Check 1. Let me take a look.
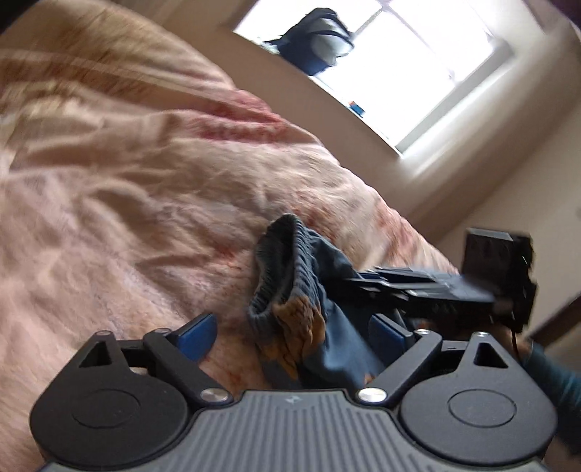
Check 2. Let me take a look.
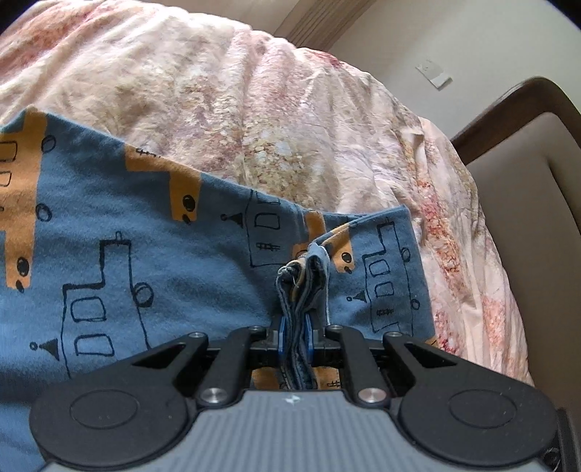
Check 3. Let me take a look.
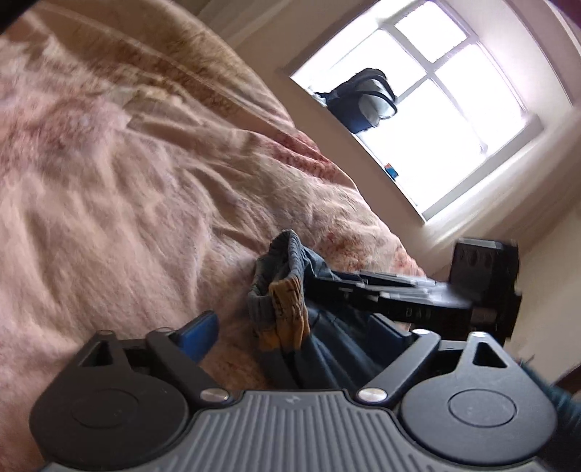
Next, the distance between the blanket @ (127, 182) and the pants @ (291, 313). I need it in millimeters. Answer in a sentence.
The blanket @ (127, 182) and the pants @ (291, 313) are 119 millimeters apart.
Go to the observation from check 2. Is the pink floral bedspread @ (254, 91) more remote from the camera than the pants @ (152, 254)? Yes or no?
Yes
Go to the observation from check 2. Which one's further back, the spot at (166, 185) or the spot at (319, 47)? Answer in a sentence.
Of the spot at (166, 185) and the spot at (319, 47), the more distant from the viewpoint is the spot at (319, 47).
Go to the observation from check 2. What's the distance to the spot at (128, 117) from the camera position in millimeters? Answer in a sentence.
The range from the camera to the spot at (128, 117) is 126 millimeters.
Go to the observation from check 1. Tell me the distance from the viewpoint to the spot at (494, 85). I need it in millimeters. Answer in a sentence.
From the lens, the spot at (494, 85) is about 1039 millimeters away.
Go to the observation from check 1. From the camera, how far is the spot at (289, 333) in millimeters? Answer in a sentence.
Looking through the camera, the spot at (289, 333) is about 133 millimeters away.
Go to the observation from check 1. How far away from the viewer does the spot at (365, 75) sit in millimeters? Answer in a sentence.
From the lens, the spot at (365, 75) is about 1579 millimeters away.
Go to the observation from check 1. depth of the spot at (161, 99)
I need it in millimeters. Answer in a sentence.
In camera coordinates, the spot at (161, 99) has a depth of 185 millimeters.
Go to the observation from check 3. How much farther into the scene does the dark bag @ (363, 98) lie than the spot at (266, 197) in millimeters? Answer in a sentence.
Behind the spot at (266, 197), at a greater camera distance, sits the dark bag @ (363, 98), by 1112 millimeters.
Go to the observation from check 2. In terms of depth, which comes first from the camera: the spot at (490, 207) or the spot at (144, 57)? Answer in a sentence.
Weighing the spot at (490, 207) against the spot at (144, 57) for camera distance, the nearer is the spot at (144, 57).
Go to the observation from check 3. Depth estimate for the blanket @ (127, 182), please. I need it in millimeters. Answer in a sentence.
The camera is separated from the blanket @ (127, 182) by 133 millimeters.
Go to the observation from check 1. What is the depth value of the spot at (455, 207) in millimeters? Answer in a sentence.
The distance between the lens and the spot at (455, 207) is 1476 millimeters.
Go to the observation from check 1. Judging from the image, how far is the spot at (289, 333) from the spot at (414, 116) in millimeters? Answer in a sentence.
The spot at (414, 116) lies at a distance from the spot at (289, 333) of about 2110 millimeters.
